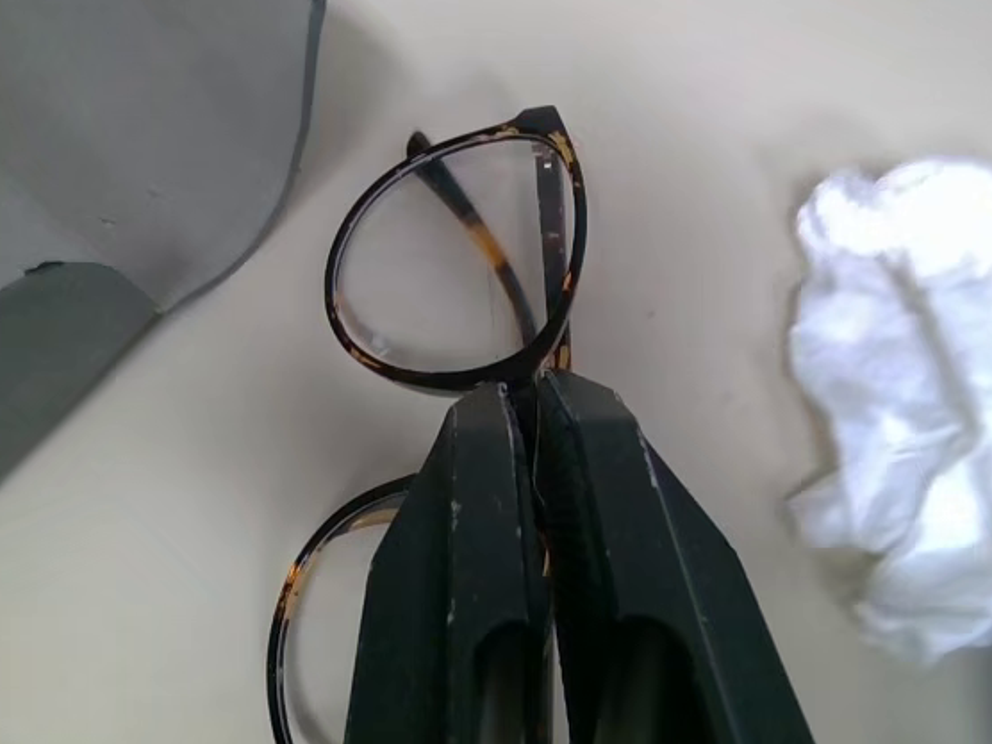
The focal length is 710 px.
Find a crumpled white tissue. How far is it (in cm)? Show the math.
Position in the image: (916, 382)
Endpoints: (909, 163), (909, 659)
Apparent size = 659 - 163 = 496 px
Actual size ≈ 10.4 cm
Depth = focal length * actual size / apparent size = 710 * 10.4 / 496 = 14.9 cm
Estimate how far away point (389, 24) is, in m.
0.15
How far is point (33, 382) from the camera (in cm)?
11.6
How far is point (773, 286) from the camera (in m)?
0.15
